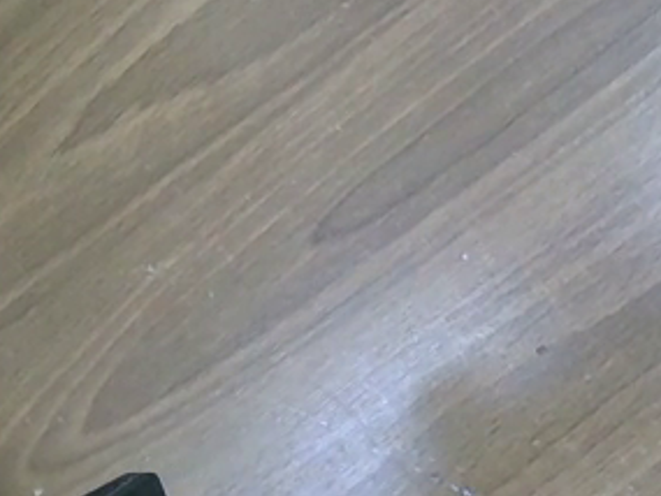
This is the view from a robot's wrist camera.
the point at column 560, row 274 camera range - 26.4cm
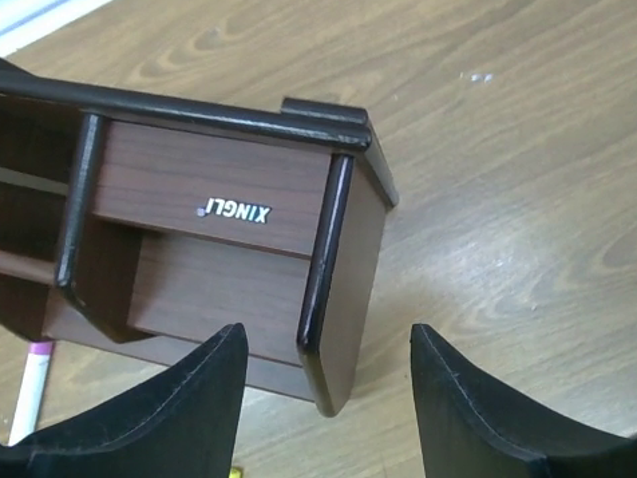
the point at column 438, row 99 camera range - 32.3cm
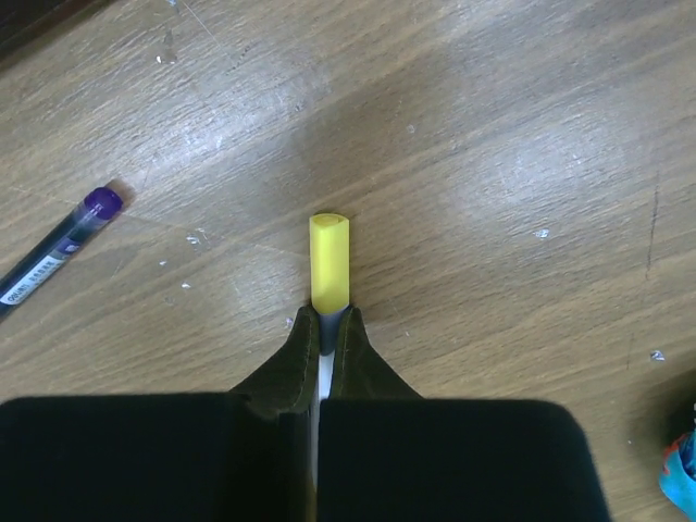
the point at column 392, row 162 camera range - 12.7cm
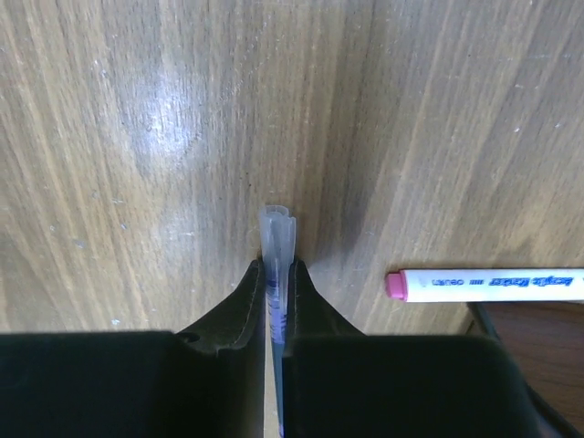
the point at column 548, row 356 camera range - 12.7cm
